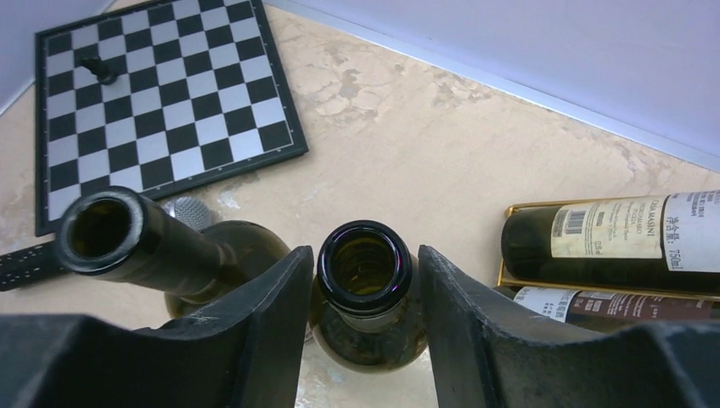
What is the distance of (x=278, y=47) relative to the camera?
1.681ft

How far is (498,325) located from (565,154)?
43.3cm

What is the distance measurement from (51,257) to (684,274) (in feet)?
1.844

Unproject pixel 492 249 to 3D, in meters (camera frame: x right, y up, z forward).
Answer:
(0.136, -0.044, 0.401)

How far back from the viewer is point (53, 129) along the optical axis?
0.453 metres

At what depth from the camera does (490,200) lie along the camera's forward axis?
1.382 feet

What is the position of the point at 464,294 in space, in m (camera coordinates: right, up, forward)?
(0.024, -0.021, 0.093)

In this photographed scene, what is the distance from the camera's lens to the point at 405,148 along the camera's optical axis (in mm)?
449

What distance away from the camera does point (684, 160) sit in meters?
0.432

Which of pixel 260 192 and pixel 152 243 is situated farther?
pixel 260 192

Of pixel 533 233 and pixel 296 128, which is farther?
pixel 296 128

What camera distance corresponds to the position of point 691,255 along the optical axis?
24.1cm

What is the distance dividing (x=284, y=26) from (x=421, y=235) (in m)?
0.361

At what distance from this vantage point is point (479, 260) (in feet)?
1.305

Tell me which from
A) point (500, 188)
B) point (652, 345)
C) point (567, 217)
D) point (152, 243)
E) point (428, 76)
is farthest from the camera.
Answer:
point (428, 76)

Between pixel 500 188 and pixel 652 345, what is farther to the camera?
pixel 500 188

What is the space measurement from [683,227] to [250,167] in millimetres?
397

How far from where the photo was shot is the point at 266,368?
84 mm

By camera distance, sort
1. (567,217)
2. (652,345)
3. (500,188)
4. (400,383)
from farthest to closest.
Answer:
(500,188) > (400,383) > (567,217) > (652,345)

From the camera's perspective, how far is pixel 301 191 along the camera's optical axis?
0.434m

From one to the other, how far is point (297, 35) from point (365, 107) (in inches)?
6.20

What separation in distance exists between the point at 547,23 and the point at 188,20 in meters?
0.464

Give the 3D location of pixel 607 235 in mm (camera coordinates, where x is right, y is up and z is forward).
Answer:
(185, -21, 282)
